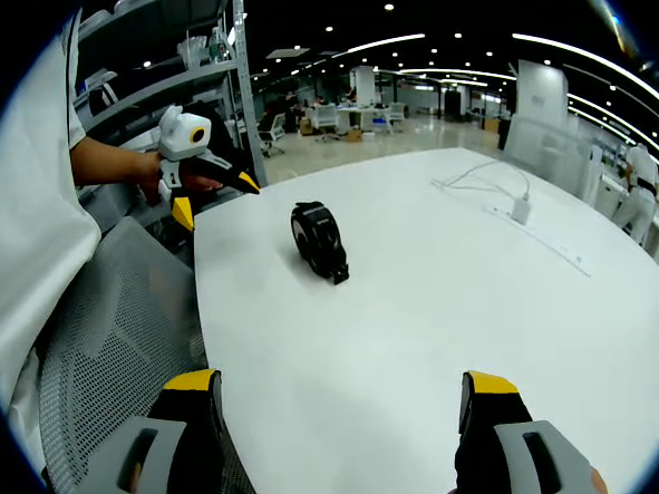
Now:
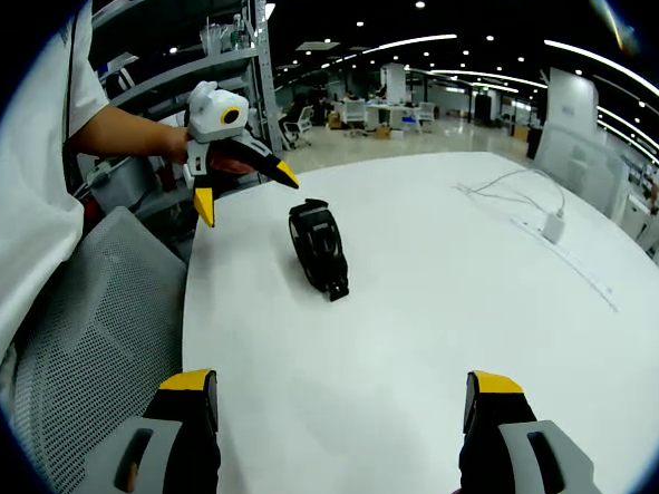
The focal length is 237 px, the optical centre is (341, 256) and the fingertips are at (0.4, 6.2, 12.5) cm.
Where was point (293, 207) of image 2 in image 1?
[295, 208]
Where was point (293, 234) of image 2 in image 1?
[296, 231]
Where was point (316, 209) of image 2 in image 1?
[315, 208]
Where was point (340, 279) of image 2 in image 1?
[341, 266]
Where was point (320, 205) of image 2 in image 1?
[318, 205]
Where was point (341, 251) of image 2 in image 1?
[340, 242]
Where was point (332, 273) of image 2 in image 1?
[334, 261]
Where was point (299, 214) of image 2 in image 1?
[303, 213]
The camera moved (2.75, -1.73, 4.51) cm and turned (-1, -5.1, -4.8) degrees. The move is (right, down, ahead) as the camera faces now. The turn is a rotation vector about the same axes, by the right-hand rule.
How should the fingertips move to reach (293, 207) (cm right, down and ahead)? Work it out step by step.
In image 1: (295, 208)
Lens distortion: small
With the camera's turn undone = (295, 208) rotated by (1, 5.1, 4.8) degrees = (321, 202)
Shift in x = 321 - 293 = 28 px
Pixels from centre = 321 - 341 = -20 px
Depth = (focal length × move right - pixels from centre × move ahead) / shift = (237 × 2.75 - (-20) × 4.51) / 28 = (651.75 - (-90.2)) / 28 = 741.95 / 28 = 26.5 cm
Right of the camera ≈ -5.6 cm
Down from the camera ≈ -5.6 cm
Offset = (right, down, depth) - fingertips = (-5.6, -5.6, 26.5) - (0.4, 6.2, 12.5) = (-6.0, -11.8, 14.0) cm
Is that point where the fingertips would close? no
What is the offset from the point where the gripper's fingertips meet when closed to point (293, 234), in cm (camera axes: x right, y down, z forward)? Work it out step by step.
In image 1: (296, 231)
Lens distortion: small
With the camera's turn undone = (296, 231) rotated by (1, 5.1, 4.8) degrees = (320, 224)
Shift in x = 320 - 293 = 27 px
Pixels from centre = 320 - 341 = -21 px
Depth = (focal length × move right - pixels from centre × move ahead) / shift = (237 × 2.75 - (-21) × 4.51) / 27 = (651.75 - (-94.71)) / 27 = 746.46 / 27 = 27.6 cm
Right of the camera = (x - centre x) × depth / focal length = (293 - 341) × 27.6 / 237 = -5.6 cm
Down from the camera = (y - centre y) × depth / focal length = (234 - 256) × 27.6 / 237 = -2.6 cm
Offset = (right, down, depth) - fingertips = (-5.6, -2.6, 27.6) - (0.4, 6.2, 12.5) = (-6.0, -8.8, 15.1) cm
Is that point where the fingertips would close? no
